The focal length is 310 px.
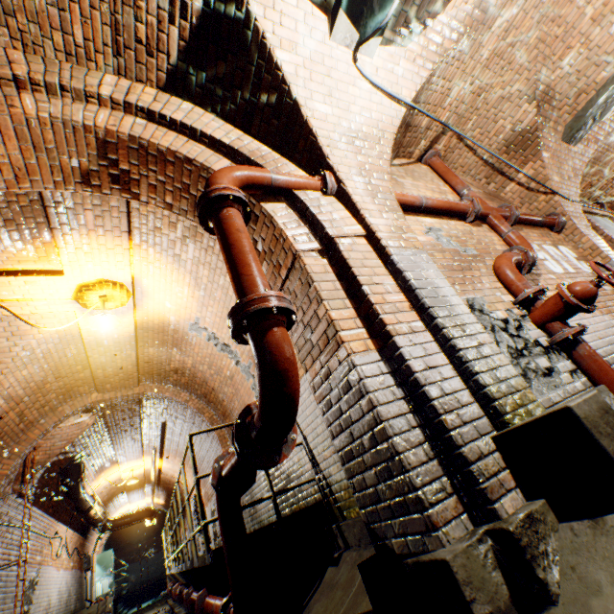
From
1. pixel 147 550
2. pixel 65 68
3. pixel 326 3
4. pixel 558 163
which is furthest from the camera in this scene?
pixel 147 550

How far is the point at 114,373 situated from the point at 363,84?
698 cm

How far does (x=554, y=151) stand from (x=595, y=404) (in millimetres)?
5863

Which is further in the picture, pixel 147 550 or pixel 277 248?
pixel 147 550

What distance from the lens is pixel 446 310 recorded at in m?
2.38

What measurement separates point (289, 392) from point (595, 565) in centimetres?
145

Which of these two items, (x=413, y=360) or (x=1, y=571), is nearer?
(x=413, y=360)

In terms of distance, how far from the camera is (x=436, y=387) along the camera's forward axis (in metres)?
1.95

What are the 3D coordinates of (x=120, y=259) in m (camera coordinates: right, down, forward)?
(-2.69, -0.68, 4.43)

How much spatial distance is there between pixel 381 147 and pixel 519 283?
2.09m

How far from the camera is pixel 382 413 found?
6.13 feet

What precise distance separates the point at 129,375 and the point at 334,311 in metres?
6.46

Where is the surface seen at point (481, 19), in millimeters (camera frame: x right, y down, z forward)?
(2128, -3512, 3752)

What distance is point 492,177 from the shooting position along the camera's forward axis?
18.7 ft

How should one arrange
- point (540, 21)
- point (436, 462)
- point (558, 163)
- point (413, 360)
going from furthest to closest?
point (558, 163)
point (540, 21)
point (413, 360)
point (436, 462)

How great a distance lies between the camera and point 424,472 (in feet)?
5.65

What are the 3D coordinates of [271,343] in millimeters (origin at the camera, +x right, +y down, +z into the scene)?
(-182, 192, 1592)

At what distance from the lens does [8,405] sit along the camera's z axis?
5340 millimetres

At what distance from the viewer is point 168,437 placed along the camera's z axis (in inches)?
416

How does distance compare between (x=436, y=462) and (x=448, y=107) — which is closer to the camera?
(x=436, y=462)

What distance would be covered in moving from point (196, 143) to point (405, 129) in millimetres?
3041

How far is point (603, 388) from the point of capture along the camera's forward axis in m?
2.67

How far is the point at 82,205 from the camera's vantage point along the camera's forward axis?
12.0ft
